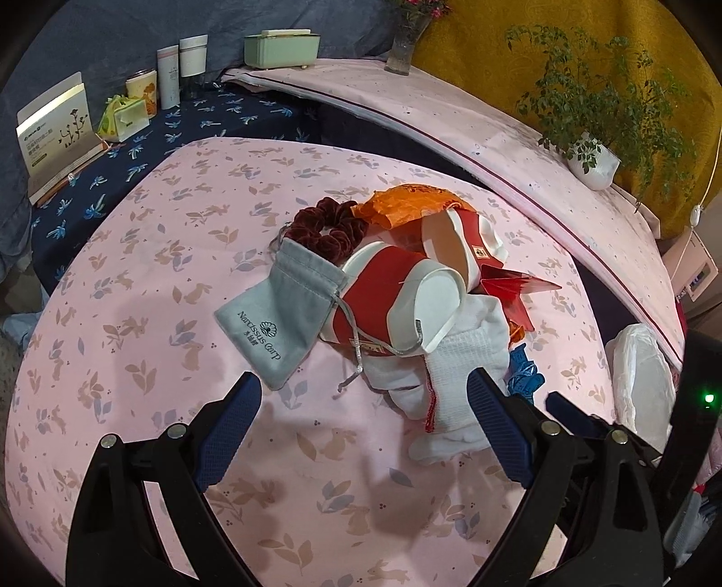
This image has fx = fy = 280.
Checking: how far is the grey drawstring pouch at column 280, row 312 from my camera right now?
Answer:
202 mm.
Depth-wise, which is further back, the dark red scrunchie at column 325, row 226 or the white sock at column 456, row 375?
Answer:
The dark red scrunchie.
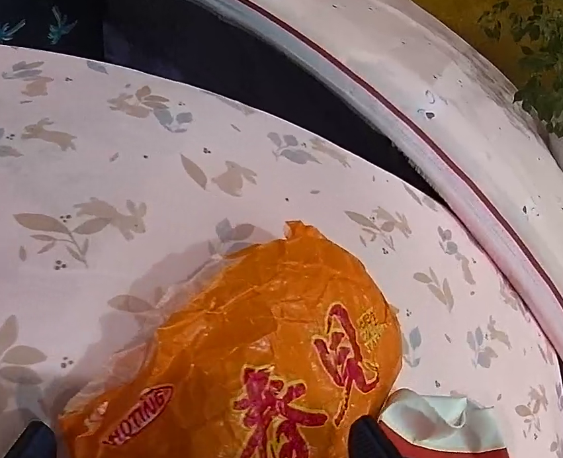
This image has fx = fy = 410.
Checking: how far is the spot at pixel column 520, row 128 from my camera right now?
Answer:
512 mm.
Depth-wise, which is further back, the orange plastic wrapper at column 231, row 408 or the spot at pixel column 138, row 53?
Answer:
The spot at pixel column 138, row 53.
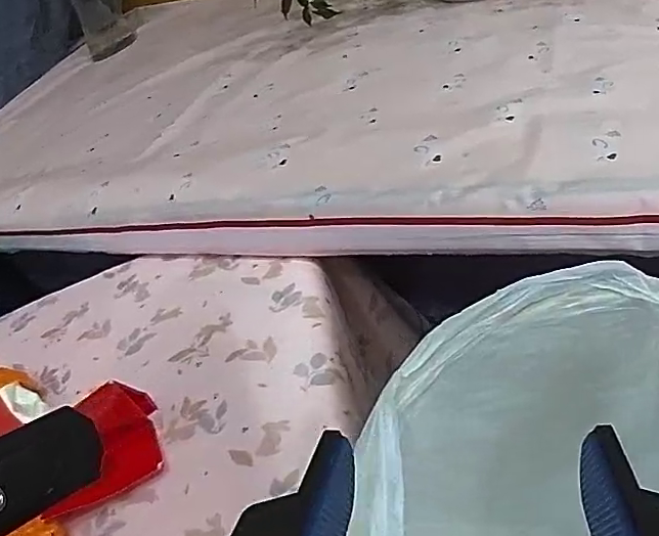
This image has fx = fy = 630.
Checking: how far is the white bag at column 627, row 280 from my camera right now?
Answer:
304 mm.
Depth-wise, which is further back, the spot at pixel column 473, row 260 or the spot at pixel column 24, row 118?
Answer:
The spot at pixel column 24, row 118.
